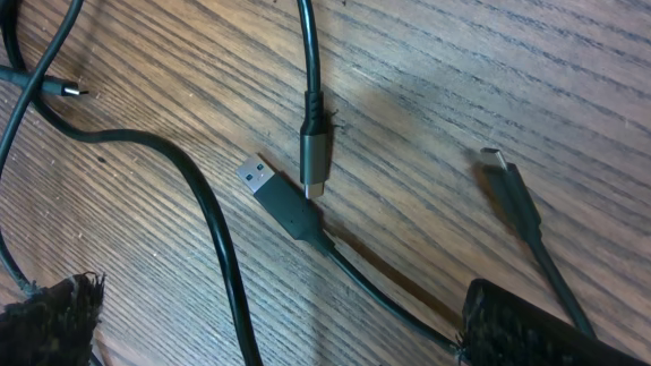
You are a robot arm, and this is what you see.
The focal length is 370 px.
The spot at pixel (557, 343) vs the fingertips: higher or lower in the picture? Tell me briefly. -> In the picture, the spot at pixel (557, 343) appears lower than the fingertips.
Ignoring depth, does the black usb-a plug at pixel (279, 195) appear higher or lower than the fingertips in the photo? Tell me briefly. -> In the photo, the black usb-a plug at pixel (279, 195) appears higher than the fingertips.
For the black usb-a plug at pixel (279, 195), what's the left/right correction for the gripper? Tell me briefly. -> 0.3 centimetres left, approximately.
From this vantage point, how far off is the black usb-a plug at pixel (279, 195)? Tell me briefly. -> Estimated at 14.8 centimetres.
